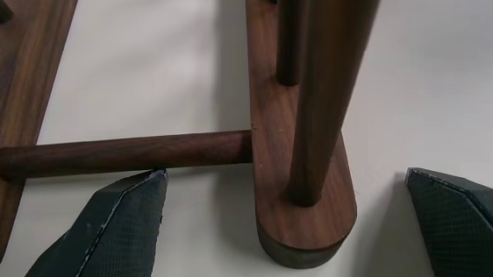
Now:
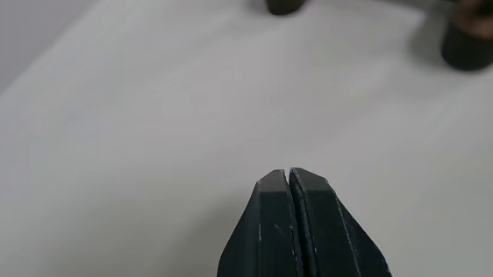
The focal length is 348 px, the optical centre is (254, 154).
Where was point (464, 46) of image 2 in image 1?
moved
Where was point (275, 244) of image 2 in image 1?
on the gripper
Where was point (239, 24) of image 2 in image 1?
out of view
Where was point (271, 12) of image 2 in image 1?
out of view
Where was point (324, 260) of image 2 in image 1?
on the gripper
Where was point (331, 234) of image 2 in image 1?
on the gripper
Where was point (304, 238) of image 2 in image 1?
on the gripper
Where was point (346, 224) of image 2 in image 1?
on the gripper
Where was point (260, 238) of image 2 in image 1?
on the gripper
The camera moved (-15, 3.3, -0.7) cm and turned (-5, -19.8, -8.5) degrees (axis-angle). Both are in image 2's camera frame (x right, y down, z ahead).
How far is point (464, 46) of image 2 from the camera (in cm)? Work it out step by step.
Same point in image 1: it moved, so can't triangulate
Depth by eye ≈ 13.1 cm
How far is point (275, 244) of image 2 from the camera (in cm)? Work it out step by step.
Same point in image 1: it moves with the camera, so can't triangulate
Depth by eye ≈ 6.6 cm
